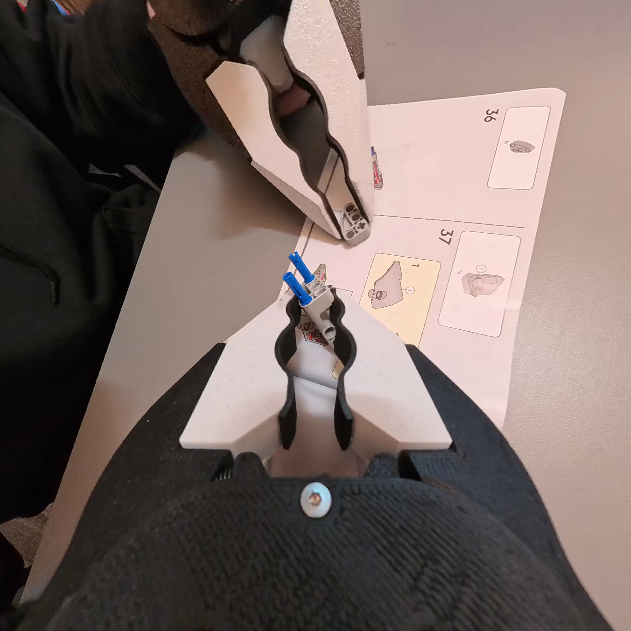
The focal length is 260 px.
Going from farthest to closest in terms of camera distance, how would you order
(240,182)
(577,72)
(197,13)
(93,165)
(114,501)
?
1. (93,165)
2. (240,182)
3. (577,72)
4. (197,13)
5. (114,501)

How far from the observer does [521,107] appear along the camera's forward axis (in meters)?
0.153

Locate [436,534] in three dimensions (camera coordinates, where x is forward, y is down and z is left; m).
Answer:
(0.045, 0.038, -0.021)

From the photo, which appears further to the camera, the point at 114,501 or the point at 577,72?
the point at 577,72

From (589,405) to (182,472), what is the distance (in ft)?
0.484

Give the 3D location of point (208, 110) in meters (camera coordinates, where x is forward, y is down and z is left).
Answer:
(0.136, -0.105, 0.055)

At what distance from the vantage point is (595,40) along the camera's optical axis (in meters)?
0.149

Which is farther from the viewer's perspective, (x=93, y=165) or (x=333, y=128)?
(x=93, y=165)

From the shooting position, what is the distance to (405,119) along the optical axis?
0.178m

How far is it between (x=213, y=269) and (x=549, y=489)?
0.720 ft

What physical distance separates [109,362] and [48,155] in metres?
0.174

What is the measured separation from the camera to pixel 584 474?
101mm

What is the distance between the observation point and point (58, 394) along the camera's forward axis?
0.649 ft

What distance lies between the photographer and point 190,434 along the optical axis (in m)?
0.065

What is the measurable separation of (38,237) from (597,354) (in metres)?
0.336

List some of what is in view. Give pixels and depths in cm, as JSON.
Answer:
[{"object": "grey beam", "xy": [318, 300], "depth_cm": 12.2}, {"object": "instruction booklet", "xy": [427, 191], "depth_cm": 15.8}]

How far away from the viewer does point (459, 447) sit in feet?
0.206

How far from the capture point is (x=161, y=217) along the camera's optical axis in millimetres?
240
